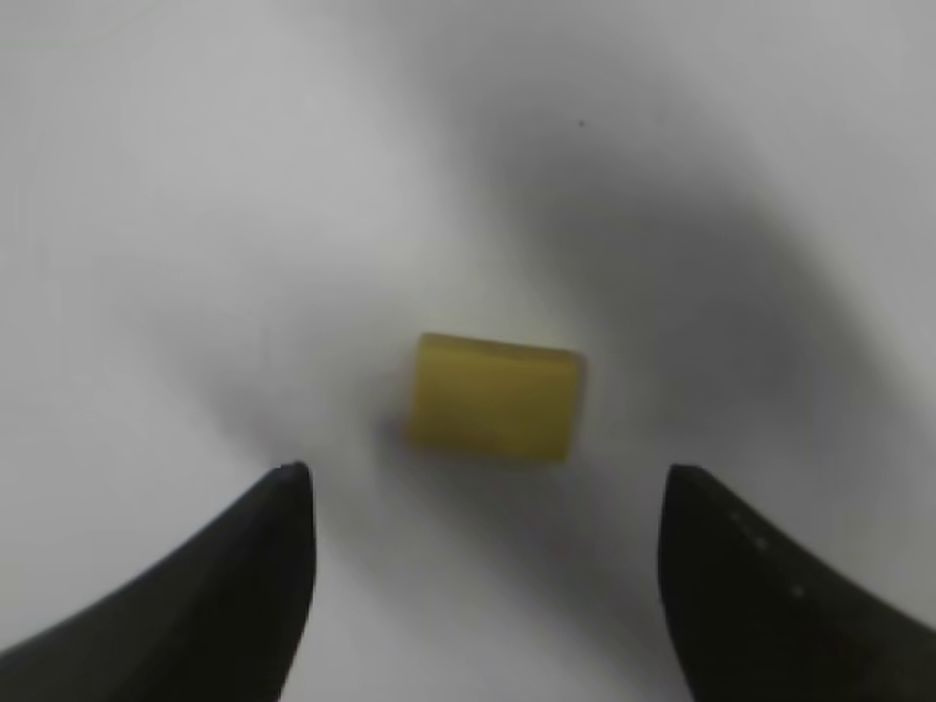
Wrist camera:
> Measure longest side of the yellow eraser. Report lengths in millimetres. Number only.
30
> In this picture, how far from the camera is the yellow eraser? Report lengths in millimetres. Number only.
135
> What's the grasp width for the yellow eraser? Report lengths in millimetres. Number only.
21
